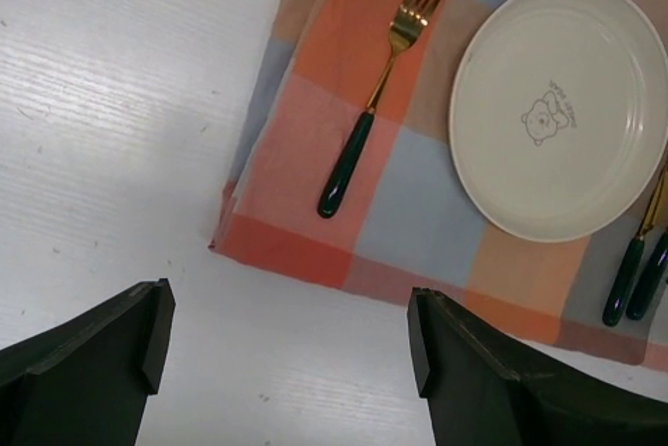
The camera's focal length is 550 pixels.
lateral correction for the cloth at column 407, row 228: right
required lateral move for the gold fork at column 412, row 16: right
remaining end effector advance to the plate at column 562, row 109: 279 millimetres
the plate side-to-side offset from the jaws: 208 millimetres right
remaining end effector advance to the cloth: 197 millimetres
